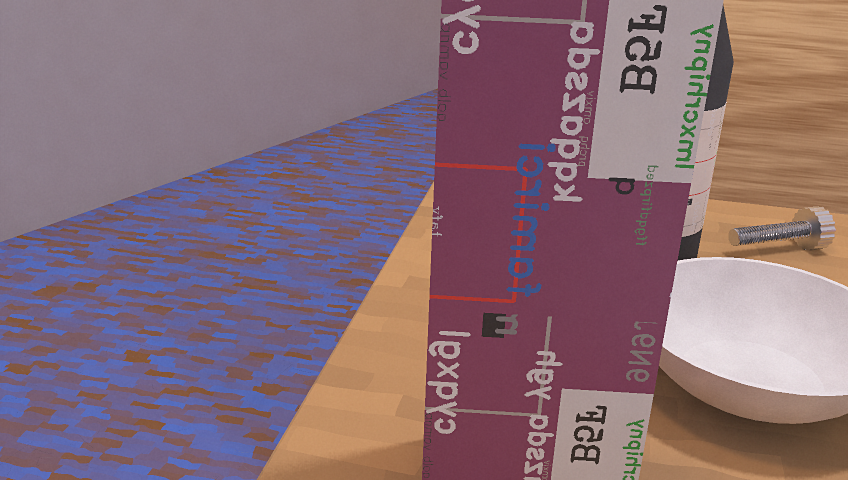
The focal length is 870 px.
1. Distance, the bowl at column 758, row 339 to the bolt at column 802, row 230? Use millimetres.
139 millimetres
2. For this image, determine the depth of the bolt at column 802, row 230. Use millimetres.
575 millimetres
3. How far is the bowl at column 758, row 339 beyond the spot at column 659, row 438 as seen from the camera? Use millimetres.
70 millimetres
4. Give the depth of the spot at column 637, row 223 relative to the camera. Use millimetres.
264 millimetres
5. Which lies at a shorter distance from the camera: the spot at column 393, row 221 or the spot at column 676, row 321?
The spot at column 676, row 321
